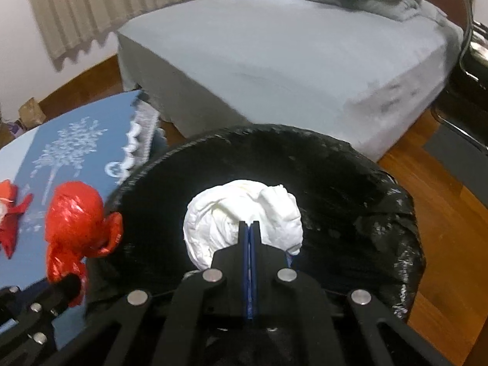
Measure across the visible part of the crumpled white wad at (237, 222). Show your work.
True size: about 6.9 cm
Opposite edges: (183, 231), (299, 212)
Size in the image = sqrt((299 - 183)^2 + (231 - 212)^2) = 118 px
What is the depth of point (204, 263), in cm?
13.1
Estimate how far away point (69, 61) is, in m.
1.540
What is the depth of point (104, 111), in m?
0.431
